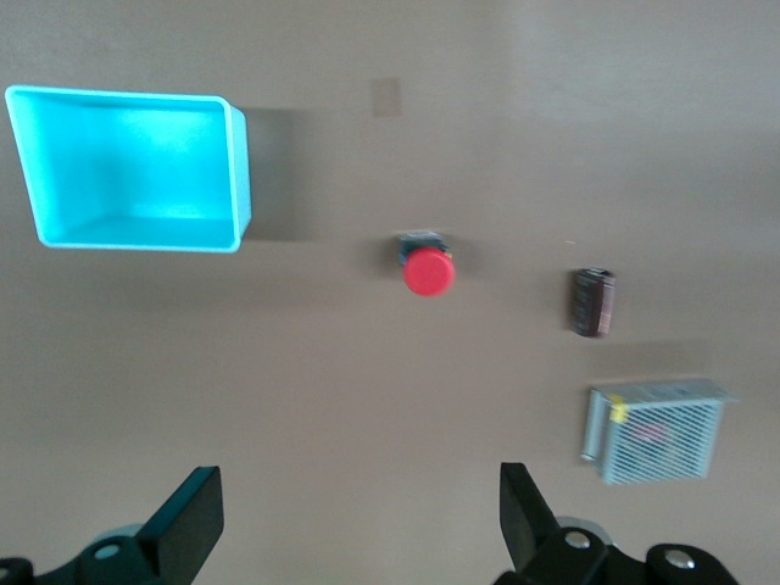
right of the claw: the box @ column 133, row 171? No.
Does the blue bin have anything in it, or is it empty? The blue bin looks empty.
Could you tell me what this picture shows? Two black gripper fingers reach in over a plain greyish-beige surface that holds a bright blue bin, a small item with a round red top, a small dark item and a pale box with a striped pattern.
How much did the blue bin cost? I can't tell the bin's price from a photo.
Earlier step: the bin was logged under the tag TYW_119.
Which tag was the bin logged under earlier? It was TYW_119.
How far must I push the gripper forward so the fingertips line up with the box @ column 133, row 171? (in inches) Roughly 9.6 inches ahead of the tips.
